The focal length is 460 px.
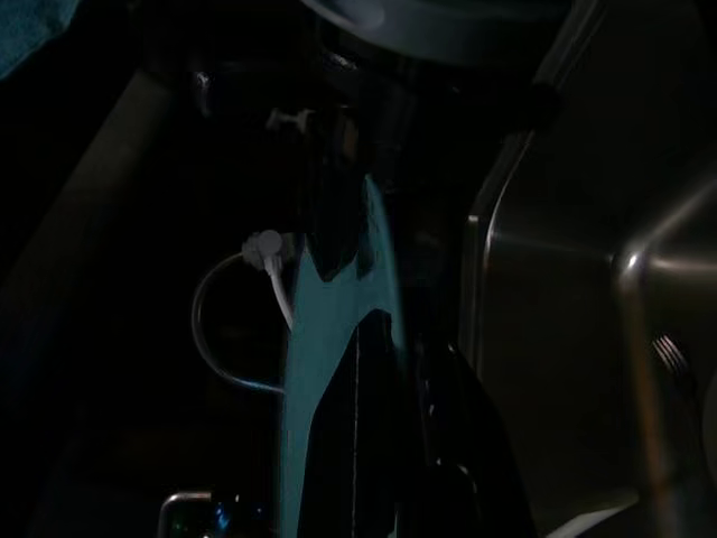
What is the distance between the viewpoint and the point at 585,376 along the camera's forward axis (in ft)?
1.578

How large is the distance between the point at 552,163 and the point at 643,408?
0.258m

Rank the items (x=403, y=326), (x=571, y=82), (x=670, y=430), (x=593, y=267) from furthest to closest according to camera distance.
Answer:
1. (x=593, y=267)
2. (x=670, y=430)
3. (x=571, y=82)
4. (x=403, y=326)

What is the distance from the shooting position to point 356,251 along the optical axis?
0.144m

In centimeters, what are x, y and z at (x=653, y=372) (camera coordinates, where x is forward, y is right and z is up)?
(46.3, 29.2, -10.7)

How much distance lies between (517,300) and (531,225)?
3.32 inches

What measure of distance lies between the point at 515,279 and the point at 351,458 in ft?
1.582

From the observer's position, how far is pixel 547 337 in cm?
49.7

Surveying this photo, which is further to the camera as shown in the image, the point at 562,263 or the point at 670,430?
the point at 562,263

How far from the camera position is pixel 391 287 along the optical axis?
0.098 meters

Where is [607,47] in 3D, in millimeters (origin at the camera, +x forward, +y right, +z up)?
(324, 172, 150)

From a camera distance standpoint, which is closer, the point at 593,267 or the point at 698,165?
the point at 698,165

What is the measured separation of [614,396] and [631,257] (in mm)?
151

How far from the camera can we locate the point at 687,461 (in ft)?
1.354

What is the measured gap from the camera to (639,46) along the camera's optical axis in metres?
0.319

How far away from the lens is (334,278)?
168 millimetres

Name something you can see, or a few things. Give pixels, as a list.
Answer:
- sink wall (559, 291)
- plate (325, 380)

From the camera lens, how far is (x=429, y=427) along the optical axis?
0.236 ft
